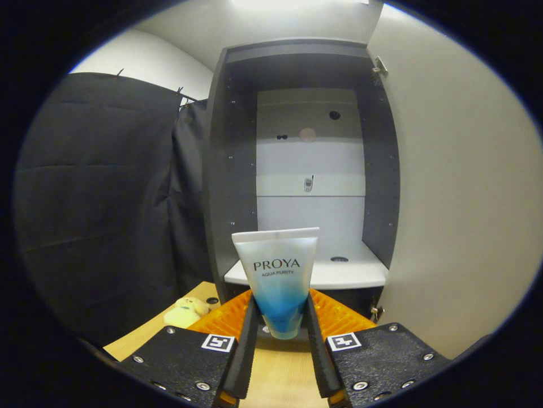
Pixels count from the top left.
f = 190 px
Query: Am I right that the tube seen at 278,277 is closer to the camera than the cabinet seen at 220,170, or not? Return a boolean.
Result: True
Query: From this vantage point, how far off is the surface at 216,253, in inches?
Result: 13.0 in, roughly.
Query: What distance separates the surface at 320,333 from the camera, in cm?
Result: 7.1 cm.
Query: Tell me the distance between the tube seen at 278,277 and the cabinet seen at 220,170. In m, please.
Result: My estimate is 0.303 m.
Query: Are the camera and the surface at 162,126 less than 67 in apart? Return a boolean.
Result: True
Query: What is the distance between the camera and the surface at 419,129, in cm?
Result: Roughly 18.2 cm.
